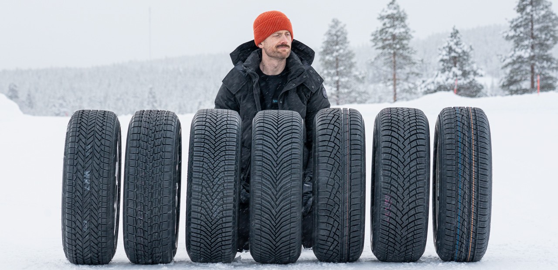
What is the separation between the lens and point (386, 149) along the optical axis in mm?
3480

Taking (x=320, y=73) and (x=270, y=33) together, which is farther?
(x=320, y=73)

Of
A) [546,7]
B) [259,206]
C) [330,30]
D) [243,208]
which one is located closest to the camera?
[259,206]

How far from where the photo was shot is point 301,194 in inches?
136

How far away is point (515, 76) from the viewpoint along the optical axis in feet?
135

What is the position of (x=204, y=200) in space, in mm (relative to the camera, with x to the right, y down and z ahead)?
(-526, 466, 3408)

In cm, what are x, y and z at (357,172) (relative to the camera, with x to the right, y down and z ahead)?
(57, 27, 348)

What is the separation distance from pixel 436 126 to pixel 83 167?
2745 mm

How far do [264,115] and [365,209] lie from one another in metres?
1.02

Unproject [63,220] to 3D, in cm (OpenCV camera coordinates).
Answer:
(-156, 62, 348)

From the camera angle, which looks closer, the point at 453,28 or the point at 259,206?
the point at 259,206

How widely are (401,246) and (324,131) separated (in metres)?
1.02

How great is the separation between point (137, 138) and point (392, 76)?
44.5m

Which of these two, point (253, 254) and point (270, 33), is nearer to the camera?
point (253, 254)

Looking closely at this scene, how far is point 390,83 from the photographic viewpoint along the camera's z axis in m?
45.8

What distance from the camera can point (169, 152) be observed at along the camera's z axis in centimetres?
344

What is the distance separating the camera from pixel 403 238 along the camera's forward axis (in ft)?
11.6

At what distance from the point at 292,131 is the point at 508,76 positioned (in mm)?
42719

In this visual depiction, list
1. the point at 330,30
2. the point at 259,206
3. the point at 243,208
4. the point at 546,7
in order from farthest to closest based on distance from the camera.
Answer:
the point at 330,30 → the point at 546,7 → the point at 243,208 → the point at 259,206

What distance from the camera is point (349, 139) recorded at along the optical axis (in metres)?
3.49

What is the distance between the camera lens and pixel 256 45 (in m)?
5.06

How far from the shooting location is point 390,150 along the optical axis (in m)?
3.47

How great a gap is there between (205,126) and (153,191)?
59 centimetres
